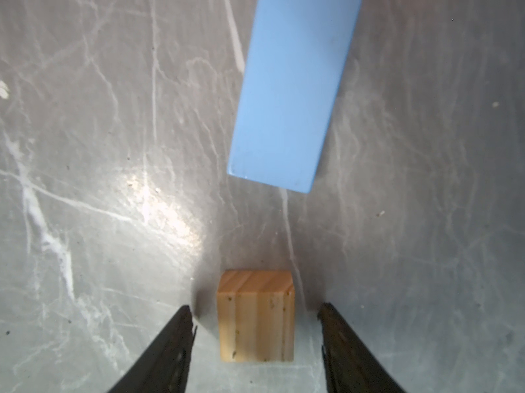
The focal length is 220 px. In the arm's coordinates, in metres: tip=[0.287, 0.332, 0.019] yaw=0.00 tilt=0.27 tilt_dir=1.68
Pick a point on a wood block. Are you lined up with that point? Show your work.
Wood block: pixel (254, 293)
Going straight down, the gripper lands at: (259, 317)
Offset right in the picture ~ -0.002 m
Offset up in the picture ~ 0.017 m
Picture right, in the arm's axes = (cos(yaw), sin(yaw)) = (cos(0.00), sin(0.00)) = (1.000, 0.000)
Picture up, in the arm's axes = (-sin(yaw), cos(yaw)) = (0.000, 1.000)
Move = offset right * picture right + offset up * picture up = -0.002 * (1.000, 0.000) + 0.017 * (0.000, 1.000) = (-0.002, 0.017) m
Goal = tip + move = (0.287, 0.332) + (-0.002, 0.017) = (0.285, 0.349) m
Length of the move = sqrt((-0.002)**2 + 0.017**2) = 0.017 m
Lined up (within 0.02 m)? 0.017 < 0.02, so yes
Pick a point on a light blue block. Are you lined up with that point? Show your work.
Light blue block: pixel (302, 31)
Going straight down, the gripper lands at: (259, 317)
Offset right in the picture ~ 0.012 m
Offset up in the picture ~ 0.098 m
Picture right, in the arm's axes = (cos(yaw), sin(yaw)) = (cos(0.00), sin(0.00)) = (1.000, 0.000)
Picture up, in the arm's axes = (-sin(yaw), cos(yaw)) = (0.000, 1.000)
Move = offset right * picture right + offset up * picture up = 0.012 * (1.000, 0.000) + 0.098 * (0.000, 1.000) = (0.012, 0.098) m
Goal = tip + move = (0.287, 0.332) + (0.012, 0.098) = (0.299, 0.430) m
Length of the move = sqrt(0.012**2 + 0.098**2) = 0.099 m
Lined up (within 0.02 m)? 0.099 >= 0.02, so no
